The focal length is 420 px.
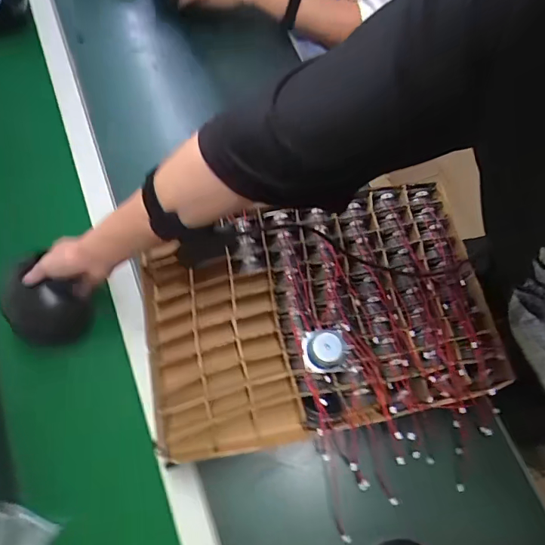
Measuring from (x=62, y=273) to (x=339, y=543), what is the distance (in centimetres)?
48.5

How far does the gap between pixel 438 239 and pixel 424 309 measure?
0.371ft

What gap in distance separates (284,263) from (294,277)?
0.094ft

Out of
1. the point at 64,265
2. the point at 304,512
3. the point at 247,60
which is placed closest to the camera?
the point at 64,265

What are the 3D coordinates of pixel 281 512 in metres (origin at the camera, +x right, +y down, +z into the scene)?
(0.011, 0.316, 0.557)

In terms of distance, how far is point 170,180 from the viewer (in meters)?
0.401

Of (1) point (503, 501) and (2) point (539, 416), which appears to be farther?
(2) point (539, 416)

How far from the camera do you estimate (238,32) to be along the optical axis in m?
0.767

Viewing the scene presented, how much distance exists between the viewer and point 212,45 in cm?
76.4

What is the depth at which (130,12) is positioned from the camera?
2.721 feet

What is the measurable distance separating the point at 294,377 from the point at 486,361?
0.253m

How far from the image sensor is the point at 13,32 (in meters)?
0.791

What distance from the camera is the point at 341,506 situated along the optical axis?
0.532 metres

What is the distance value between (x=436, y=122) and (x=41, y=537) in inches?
25.17

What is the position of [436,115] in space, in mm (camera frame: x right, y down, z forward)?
(141, -135, 363)

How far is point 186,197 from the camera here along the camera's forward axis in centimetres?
40.3

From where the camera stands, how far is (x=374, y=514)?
1.746 feet

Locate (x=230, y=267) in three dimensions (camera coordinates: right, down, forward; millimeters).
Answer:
(-57, -7, 574)

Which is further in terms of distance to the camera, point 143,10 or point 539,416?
point 143,10

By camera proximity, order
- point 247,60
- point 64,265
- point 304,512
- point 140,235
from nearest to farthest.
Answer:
1. point 140,235
2. point 64,265
3. point 304,512
4. point 247,60

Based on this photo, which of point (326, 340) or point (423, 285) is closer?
point (326, 340)

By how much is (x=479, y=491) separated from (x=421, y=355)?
0.194 m

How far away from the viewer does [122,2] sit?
84.7cm
